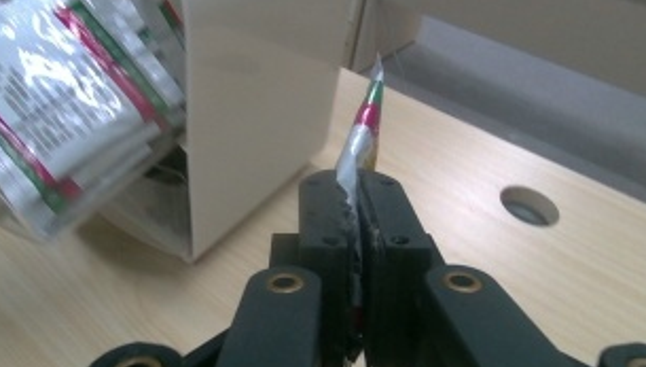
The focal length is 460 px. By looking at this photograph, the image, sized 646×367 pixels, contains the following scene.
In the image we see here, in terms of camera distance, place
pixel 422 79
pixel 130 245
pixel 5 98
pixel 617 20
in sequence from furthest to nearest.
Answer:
1. pixel 422 79
2. pixel 617 20
3. pixel 130 245
4. pixel 5 98

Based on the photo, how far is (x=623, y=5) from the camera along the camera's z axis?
1270mm

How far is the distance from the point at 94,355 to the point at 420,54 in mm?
1994

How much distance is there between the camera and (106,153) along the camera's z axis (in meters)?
0.187

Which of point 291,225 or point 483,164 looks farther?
point 483,164

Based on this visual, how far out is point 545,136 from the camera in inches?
66.31

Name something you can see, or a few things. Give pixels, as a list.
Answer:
- single foil sachet (359,141)

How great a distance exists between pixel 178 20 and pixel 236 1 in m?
0.029

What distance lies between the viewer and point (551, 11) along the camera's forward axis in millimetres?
1368

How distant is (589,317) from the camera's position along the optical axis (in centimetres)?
31.6

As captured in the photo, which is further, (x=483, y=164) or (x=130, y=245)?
(x=483, y=164)

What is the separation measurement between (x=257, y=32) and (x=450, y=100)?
1654 mm

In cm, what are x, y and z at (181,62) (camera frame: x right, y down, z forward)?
(-6.2, -5.3, 19.7)

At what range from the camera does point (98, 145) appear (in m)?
0.183

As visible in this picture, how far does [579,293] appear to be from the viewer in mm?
331

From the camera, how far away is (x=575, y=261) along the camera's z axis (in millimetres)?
354

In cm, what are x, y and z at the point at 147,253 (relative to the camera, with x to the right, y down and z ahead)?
(-11.6, 4.6, 29.7)

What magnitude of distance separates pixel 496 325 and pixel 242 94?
7.78 inches
